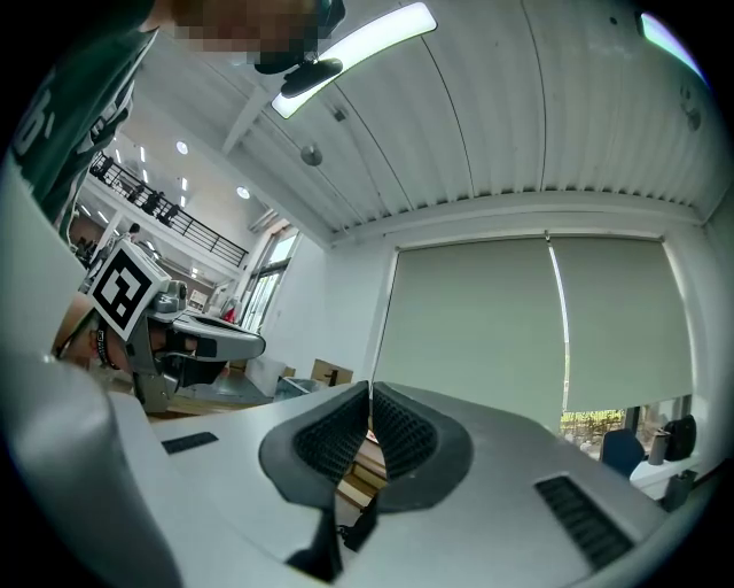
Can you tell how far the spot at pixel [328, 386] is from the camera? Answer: 1.54m
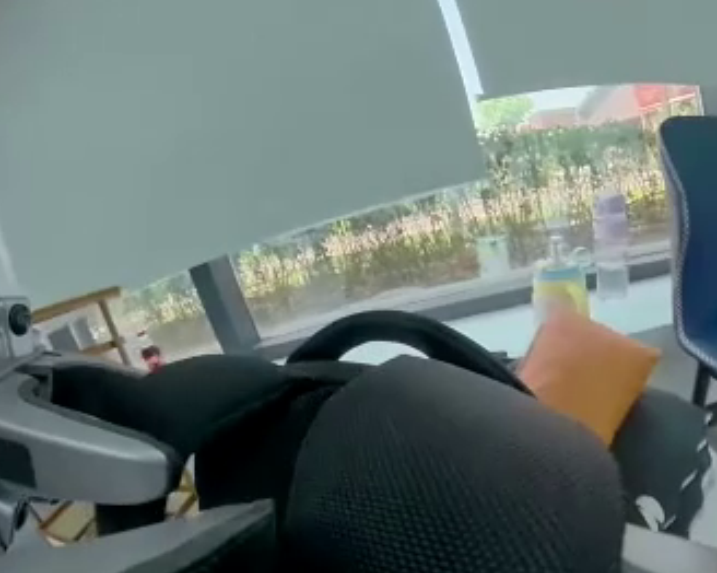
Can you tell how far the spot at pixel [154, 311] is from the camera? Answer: 1.17m
